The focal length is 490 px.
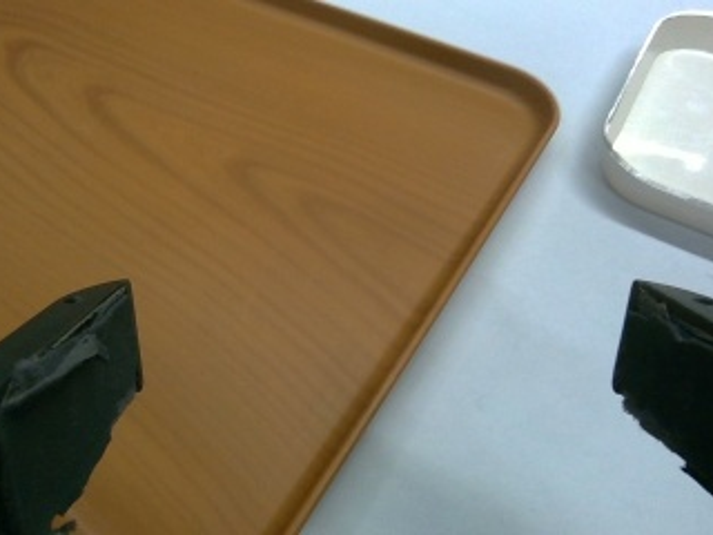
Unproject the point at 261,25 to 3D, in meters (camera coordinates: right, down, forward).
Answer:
(-0.056, -0.141, 0.280)

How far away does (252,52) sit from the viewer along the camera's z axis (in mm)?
265

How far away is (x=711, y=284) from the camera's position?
19.0cm

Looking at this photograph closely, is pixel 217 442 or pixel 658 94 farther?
pixel 658 94

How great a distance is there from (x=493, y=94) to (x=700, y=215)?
10.7 centimetres

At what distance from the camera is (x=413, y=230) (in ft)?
0.646

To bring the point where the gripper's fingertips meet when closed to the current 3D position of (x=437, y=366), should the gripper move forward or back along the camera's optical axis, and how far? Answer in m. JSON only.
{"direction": "forward", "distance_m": 0.053}

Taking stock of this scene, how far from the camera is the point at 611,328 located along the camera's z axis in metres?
0.177

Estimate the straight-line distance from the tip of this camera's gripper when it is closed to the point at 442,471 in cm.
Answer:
6.8

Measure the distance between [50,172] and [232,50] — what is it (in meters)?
0.118

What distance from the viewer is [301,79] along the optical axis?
25.2cm

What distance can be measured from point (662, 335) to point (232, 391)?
0.122 metres

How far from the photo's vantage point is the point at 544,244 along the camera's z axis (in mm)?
198

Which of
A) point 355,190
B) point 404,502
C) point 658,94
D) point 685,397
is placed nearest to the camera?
point 685,397

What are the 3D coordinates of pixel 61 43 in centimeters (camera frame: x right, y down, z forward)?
(-17.0, -12.9, 26.9)

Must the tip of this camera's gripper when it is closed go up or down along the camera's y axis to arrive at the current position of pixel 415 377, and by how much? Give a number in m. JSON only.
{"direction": "down", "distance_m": 0.031}

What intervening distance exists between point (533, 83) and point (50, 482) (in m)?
0.246

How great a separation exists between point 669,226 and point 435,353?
118mm

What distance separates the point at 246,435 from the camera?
14.9 centimetres

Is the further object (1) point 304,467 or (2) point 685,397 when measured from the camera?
(1) point 304,467

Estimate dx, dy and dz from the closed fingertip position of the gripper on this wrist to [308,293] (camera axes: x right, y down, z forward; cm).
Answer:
(-2.1, 0.3, 6.6)

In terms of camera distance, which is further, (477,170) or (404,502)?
(477,170)

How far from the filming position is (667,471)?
0.150 meters

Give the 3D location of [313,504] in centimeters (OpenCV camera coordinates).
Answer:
(-1.2, 6.5, 13.1)

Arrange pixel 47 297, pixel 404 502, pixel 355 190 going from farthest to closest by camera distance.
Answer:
pixel 355 190 → pixel 47 297 → pixel 404 502

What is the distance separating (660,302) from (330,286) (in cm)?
11.6

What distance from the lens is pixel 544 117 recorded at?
0.231 m
